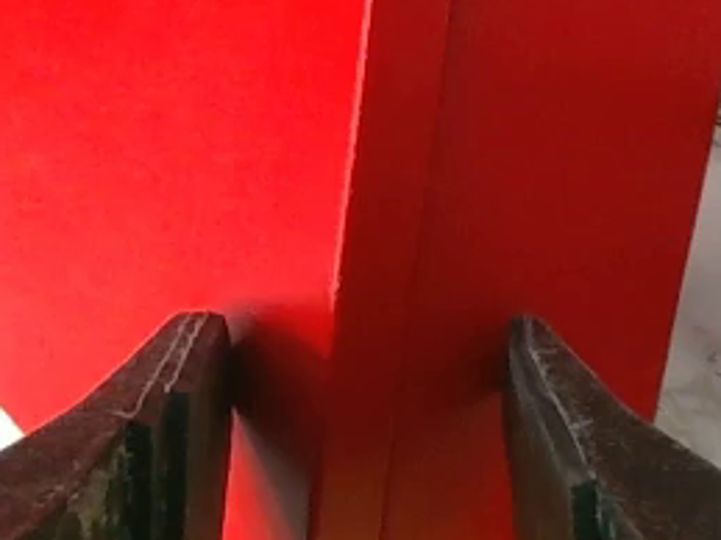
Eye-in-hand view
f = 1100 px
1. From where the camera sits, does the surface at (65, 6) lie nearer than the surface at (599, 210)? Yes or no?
no
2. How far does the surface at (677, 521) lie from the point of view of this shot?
7.8 centimetres
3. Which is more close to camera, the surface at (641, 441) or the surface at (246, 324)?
the surface at (641, 441)
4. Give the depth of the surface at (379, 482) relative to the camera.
14.2 centimetres
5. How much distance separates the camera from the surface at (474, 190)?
13.5 centimetres
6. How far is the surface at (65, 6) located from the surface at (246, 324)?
7.4 centimetres
